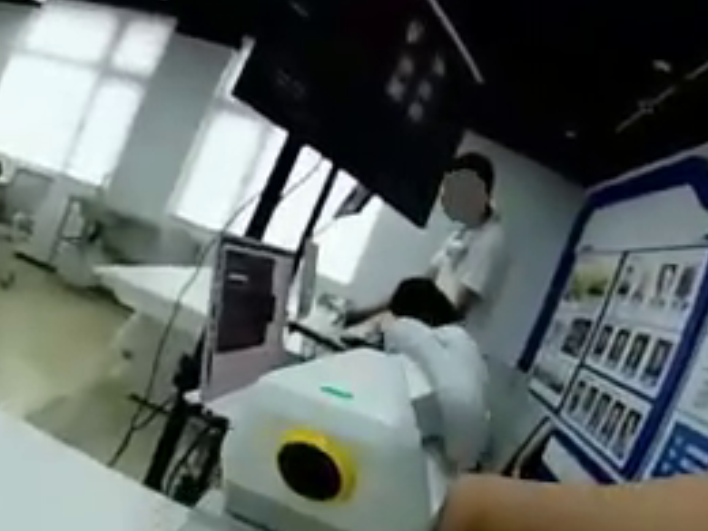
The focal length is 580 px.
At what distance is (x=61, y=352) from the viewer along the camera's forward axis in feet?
10.463

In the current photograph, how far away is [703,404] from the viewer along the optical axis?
1890 millimetres

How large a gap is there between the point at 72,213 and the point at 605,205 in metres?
4.384

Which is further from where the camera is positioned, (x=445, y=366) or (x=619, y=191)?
(x=619, y=191)

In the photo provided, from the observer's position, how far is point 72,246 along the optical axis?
15.229ft

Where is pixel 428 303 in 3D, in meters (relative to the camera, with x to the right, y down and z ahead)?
(0.238, 0.116, 1.820)

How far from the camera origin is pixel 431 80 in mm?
987

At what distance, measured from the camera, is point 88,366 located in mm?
3165

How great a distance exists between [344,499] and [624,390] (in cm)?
283.5

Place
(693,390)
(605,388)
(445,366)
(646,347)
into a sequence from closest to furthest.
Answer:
(445,366) → (693,390) → (646,347) → (605,388)

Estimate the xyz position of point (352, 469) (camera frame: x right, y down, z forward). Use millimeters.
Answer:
(0, 60, 164)

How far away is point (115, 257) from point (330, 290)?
189.2 cm

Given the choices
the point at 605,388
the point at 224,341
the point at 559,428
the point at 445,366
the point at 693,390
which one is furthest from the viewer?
the point at 559,428

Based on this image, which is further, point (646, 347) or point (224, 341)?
point (646, 347)

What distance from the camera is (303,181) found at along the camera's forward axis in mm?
4960

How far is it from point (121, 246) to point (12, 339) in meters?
1.814

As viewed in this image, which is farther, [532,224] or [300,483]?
[532,224]

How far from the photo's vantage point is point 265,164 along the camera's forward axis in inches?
196.53

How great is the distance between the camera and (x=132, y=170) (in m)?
4.913

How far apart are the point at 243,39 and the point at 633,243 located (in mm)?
3751

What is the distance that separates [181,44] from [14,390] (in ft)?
12.335

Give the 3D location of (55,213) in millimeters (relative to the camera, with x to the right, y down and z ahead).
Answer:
(-2613, -543, 4645)

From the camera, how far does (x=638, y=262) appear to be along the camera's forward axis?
3.084m
